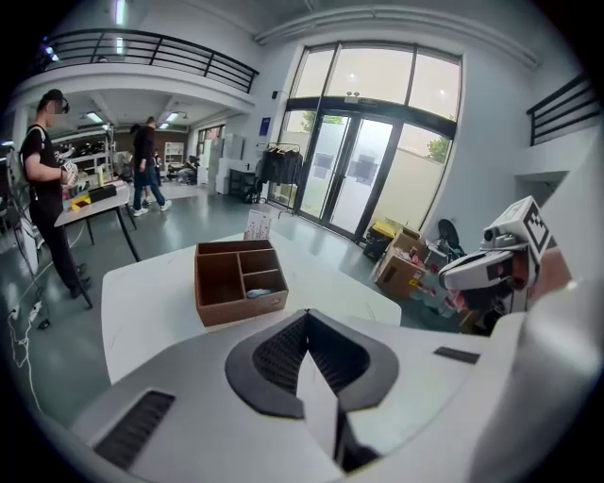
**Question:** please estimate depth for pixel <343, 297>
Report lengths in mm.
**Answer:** 427 mm

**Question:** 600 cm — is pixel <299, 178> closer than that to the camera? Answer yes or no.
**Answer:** yes

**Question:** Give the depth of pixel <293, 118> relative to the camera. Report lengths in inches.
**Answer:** 107.8 in

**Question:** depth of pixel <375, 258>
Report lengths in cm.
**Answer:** 242.1 cm

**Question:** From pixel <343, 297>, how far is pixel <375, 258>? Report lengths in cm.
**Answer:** 231.0 cm

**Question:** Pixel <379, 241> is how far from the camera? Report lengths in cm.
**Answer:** 219.0 cm

